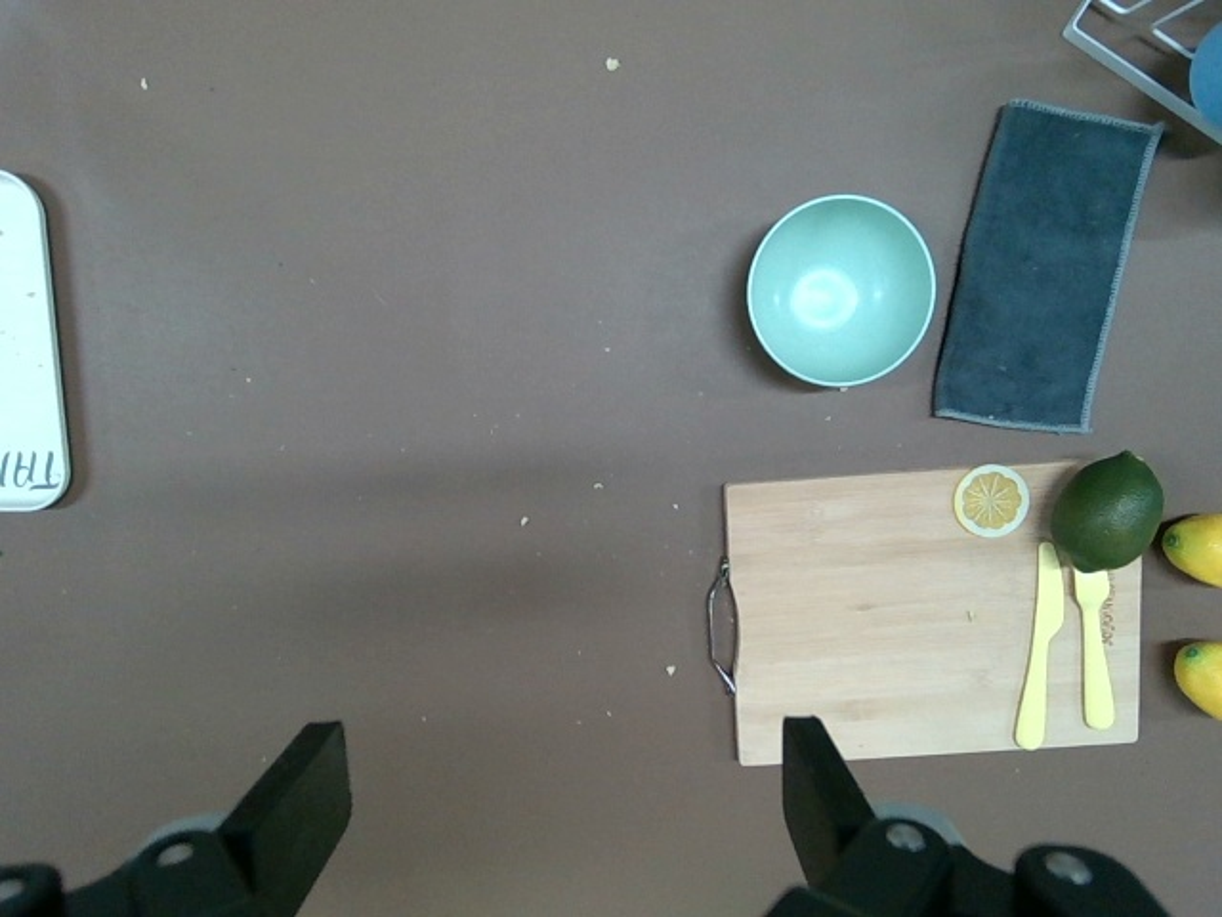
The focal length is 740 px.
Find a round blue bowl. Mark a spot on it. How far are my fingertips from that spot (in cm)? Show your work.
Where the fingertips would meet: pixel (566, 730), depth: about 16.4 cm
Round blue bowl: pixel (842, 287), depth: about 56.1 cm
Ahead = object depth - fingertip depth = 56.1 - 16.4 = 39.7 cm
Right of the fingertips: about 18.4 cm
Down from the fingertips: about -19.2 cm
Straight-line distance = sqrt(ahead^2 + right^2 + down^2) = sqrt(39.7^2 + 18.4^2 + (-19.2)^2) = 47.8 cm
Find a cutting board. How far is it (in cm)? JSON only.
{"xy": [884, 619], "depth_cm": 59.2}
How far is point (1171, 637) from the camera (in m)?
0.599
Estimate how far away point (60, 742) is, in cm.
63.0
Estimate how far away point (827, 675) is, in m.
0.599
